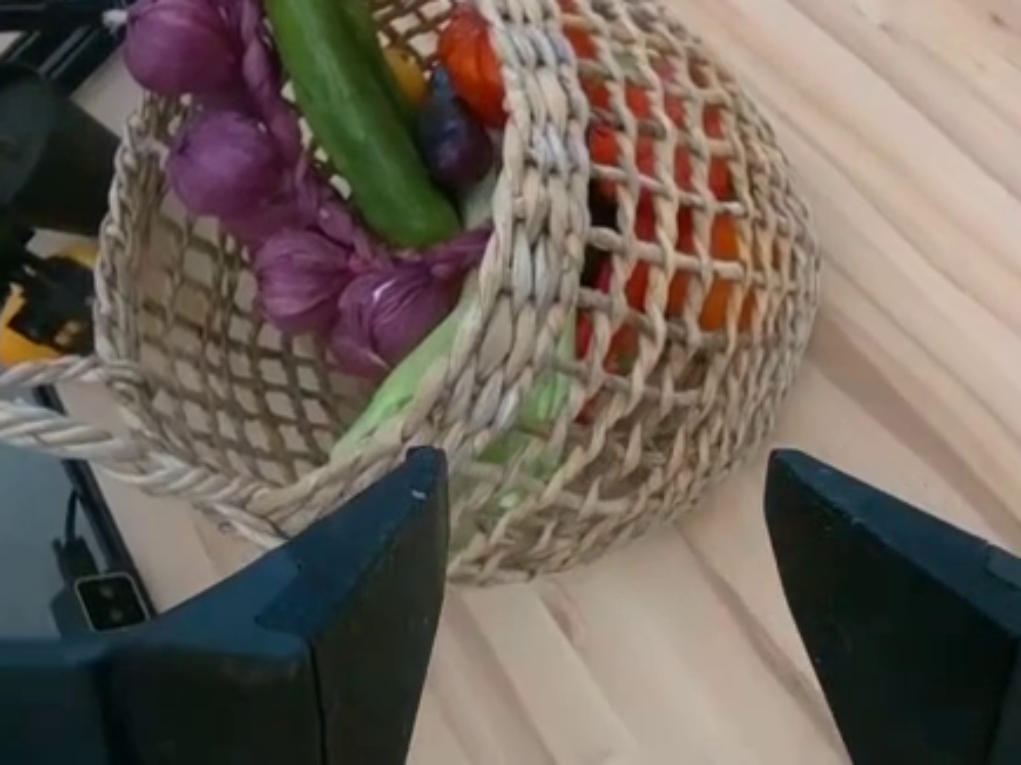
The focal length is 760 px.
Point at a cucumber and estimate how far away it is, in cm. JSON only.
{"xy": [402, 205], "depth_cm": 35.5}
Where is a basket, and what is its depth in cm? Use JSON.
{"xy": [576, 475], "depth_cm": 27.4}
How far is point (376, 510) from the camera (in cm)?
8.2
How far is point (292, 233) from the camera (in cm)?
36.1
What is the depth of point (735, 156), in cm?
31.2
